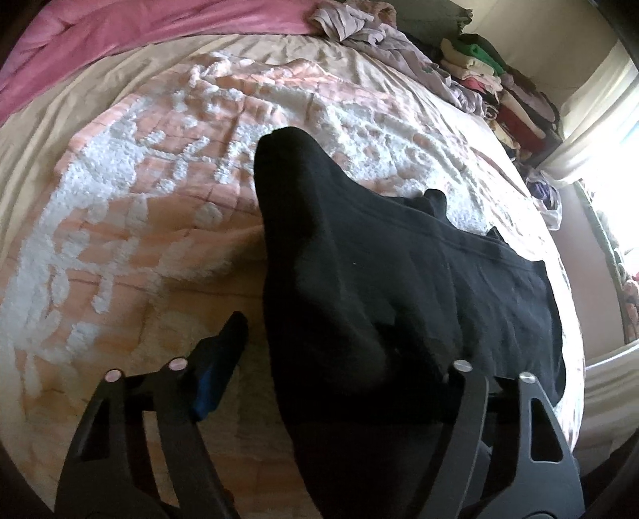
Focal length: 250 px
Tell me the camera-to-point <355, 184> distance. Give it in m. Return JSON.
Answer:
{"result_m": 0.149}
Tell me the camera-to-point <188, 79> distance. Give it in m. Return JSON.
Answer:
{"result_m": 0.194}
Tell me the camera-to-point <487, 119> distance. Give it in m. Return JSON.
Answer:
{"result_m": 1.065}
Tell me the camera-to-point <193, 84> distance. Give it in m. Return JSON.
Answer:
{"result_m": 0.192}
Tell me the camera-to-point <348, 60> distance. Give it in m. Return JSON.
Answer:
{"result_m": 0.444}
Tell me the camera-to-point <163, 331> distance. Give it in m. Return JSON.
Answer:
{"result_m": 0.103}
